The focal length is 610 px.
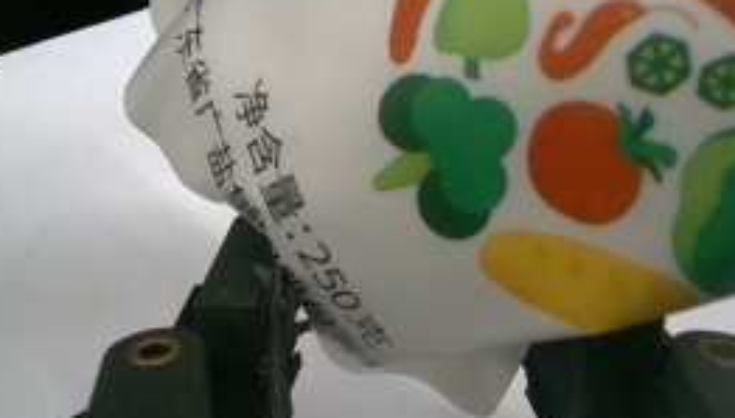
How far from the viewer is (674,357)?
7.1 cm

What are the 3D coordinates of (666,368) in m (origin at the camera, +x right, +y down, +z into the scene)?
(0.035, 0.019, 0.072)

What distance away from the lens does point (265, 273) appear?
0.083 m

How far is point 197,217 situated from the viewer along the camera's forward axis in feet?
0.729

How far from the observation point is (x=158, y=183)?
0.240 metres

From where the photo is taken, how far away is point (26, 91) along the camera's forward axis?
0.319m

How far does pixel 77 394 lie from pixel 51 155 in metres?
0.136

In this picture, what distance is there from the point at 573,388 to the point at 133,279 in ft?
0.516

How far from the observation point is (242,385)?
77mm

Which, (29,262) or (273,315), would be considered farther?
(29,262)

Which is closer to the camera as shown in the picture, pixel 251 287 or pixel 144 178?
pixel 251 287

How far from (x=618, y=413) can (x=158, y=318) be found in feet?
0.471

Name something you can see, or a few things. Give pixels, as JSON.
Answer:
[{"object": "white pouch", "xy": [598, 88]}]

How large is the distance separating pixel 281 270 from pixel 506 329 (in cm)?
3.1

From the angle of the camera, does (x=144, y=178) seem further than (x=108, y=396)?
Yes

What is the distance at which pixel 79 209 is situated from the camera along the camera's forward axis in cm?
23.0

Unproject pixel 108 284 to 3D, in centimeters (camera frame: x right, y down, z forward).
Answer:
(-8.5, 2.5, 19.8)

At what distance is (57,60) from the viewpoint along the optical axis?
34.9 cm
